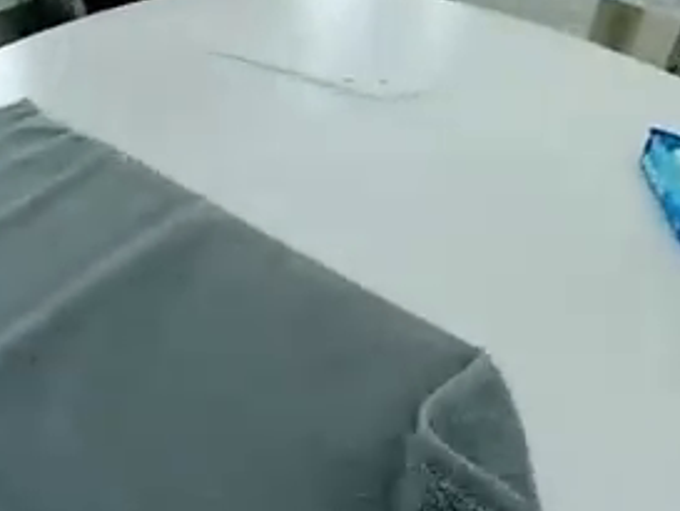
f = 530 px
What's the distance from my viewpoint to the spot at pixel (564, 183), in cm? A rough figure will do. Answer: Relative to the camera, the spot at pixel (564, 183) sits at a depth of 36 cm.
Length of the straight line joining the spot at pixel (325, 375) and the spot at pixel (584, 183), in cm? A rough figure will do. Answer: A string stretched from the spot at pixel (325, 375) to the spot at pixel (584, 183) would measure 26 cm.
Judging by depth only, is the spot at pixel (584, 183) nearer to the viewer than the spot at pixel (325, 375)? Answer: no
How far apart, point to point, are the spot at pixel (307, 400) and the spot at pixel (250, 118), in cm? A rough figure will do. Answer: The actual distance between the spot at pixel (307, 400) and the spot at pixel (250, 118) is close to 28 cm.
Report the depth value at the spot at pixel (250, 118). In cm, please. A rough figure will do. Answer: The spot at pixel (250, 118) lies at roughly 42 cm from the camera.
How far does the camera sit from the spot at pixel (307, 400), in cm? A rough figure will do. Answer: From where the picture was taken, the spot at pixel (307, 400) is about 20 cm away.
